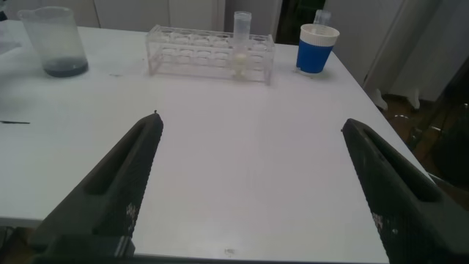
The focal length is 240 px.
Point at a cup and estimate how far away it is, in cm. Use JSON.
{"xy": [318, 36], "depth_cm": 45.4}
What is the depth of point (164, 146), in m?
0.321
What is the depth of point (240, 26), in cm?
42.4
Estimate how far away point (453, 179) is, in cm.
126.5
